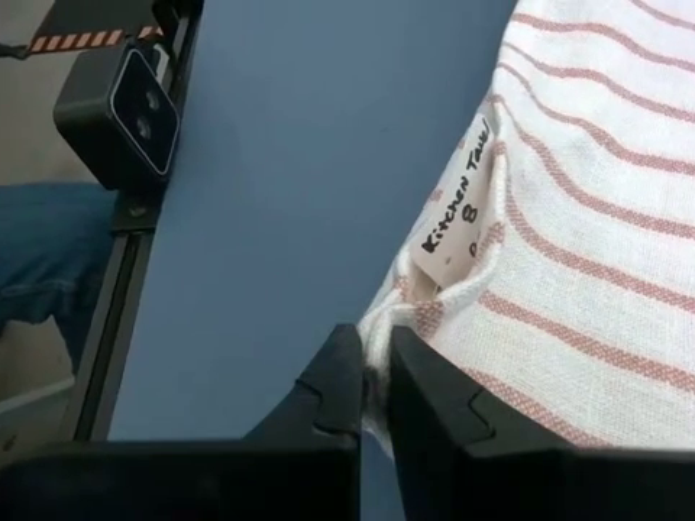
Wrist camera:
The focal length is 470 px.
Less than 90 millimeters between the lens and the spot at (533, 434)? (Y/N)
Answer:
Y.
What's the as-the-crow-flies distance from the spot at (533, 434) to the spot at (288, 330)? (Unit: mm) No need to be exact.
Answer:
126 millimeters.
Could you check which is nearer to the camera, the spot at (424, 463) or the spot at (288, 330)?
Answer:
The spot at (424, 463).
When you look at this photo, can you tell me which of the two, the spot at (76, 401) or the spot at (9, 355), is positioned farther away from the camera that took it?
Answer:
The spot at (9, 355).
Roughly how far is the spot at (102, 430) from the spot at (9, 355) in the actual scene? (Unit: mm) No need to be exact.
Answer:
1161 millimeters.
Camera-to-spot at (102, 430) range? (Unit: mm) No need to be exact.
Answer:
167 millimeters.
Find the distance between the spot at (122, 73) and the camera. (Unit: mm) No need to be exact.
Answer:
190 millimeters.
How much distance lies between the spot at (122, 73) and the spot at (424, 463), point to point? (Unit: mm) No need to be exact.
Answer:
191 millimeters.
